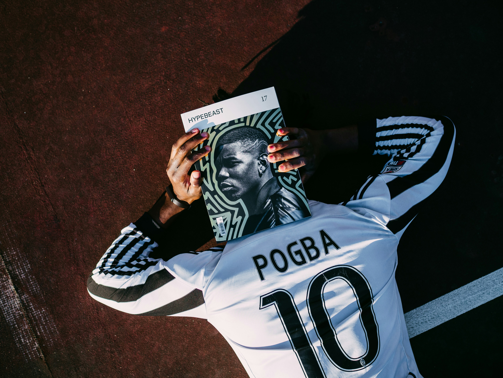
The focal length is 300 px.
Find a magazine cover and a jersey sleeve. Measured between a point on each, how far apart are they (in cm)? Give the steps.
Magazine cover: pixel (246, 166), depth ≈ 65.0 cm
Jersey sleeve: pixel (150, 276), depth ≈ 66.7 cm
Difference across the image ≈ 32.0 cm
Depth difference = 66.7 - 65.0 = 1.7 cm
Straight-line distance = √(difference across the image² + depth difference²) = √(32.0² + 1.7²) = 32.0 cm
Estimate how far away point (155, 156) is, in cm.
84.7
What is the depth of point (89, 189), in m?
0.846
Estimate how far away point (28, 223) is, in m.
0.847
